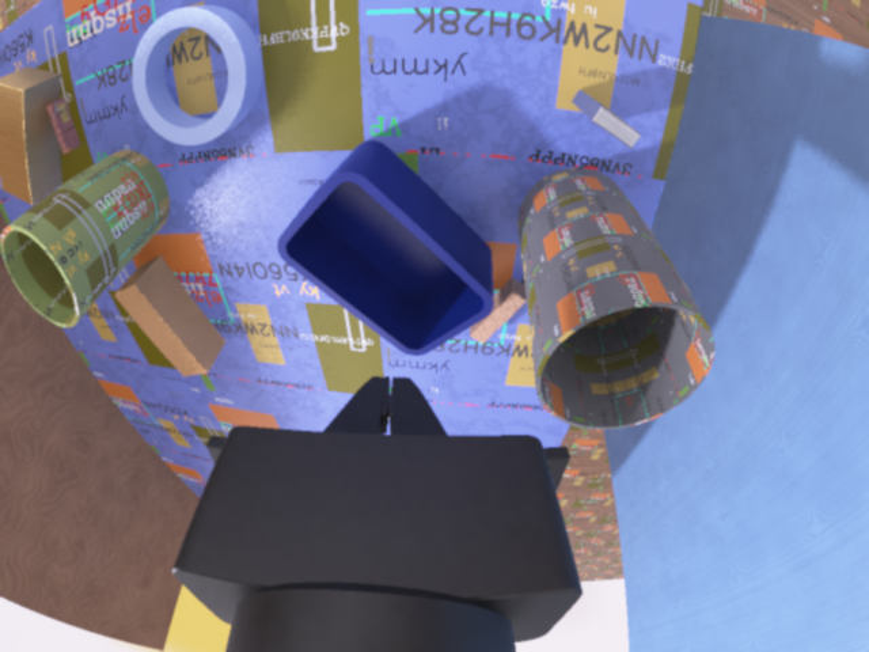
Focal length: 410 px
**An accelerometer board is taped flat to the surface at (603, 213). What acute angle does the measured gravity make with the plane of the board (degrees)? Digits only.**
1

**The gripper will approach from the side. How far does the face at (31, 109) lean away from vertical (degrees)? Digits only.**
0

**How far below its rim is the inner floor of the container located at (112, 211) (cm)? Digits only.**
13.2

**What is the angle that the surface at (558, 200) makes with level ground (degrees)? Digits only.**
89

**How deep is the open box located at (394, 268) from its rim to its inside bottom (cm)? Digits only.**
5.5

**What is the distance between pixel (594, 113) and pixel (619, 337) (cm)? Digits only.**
14.0

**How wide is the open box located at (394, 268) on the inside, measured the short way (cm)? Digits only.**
7.4

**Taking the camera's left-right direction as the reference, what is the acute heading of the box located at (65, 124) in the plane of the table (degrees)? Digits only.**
84

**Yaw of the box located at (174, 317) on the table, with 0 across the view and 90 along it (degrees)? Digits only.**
71

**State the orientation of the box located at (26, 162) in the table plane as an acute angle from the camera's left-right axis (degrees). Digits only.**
64

